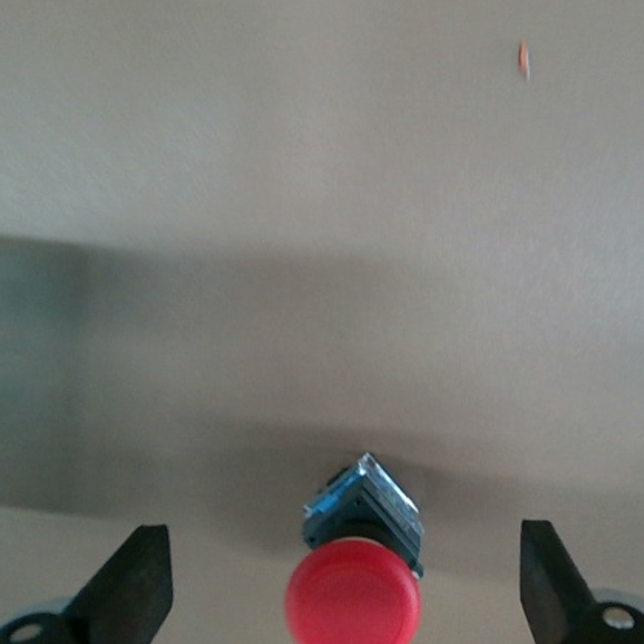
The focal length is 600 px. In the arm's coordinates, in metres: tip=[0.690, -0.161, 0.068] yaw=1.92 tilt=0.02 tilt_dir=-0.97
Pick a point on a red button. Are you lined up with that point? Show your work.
Red button: at (352, 596)
Going straight down, the gripper lands at: (365, 444)
Error right in the image: about 0.000 m
Error up in the image: about -0.019 m
Image right, in the arm's axes = (cos(yaw), sin(yaw)) = (cos(1.92), sin(1.92)) = (-0.342, 0.940)
Image up, in the arm's axes = (-sin(yaw), cos(yaw)) = (-0.940, -0.342)
Move = error right * image right + error up * image up = 0.000 * (-0.342, 0.940) + (-0.019) * (-0.940, -0.342) = (0.018, 0.006) m
New position = tip + move = (0.690, -0.161) + (0.018, 0.006) = (0.708, -0.155) m
Distance to move = sqrt(0.018^2 + 0.006^2) = 0.019 m
Lined up (within 0.02 m)? 0.019 < 0.02, so yes
